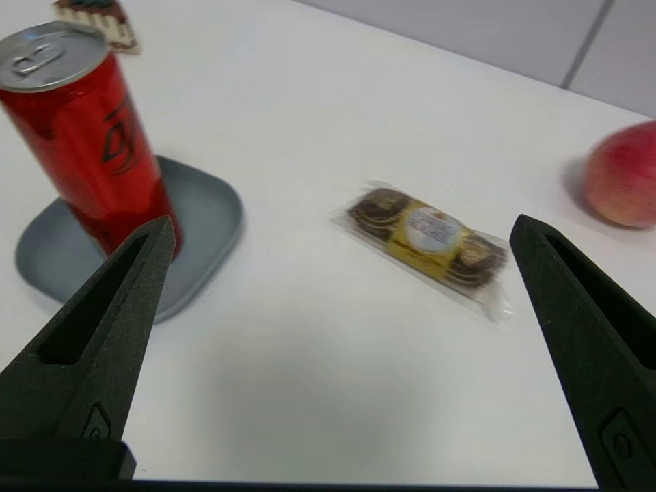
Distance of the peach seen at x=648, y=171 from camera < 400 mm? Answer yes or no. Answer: Yes
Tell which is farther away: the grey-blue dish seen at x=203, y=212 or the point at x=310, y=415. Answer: The grey-blue dish seen at x=203, y=212
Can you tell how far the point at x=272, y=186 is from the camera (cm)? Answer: Approximately 36.0 cm
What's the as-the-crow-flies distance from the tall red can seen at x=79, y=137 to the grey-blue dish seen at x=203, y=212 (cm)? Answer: Approximately 13.8 cm
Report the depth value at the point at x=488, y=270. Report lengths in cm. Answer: Approximately 28.5 cm
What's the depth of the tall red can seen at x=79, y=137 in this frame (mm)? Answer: Approximately 198 mm
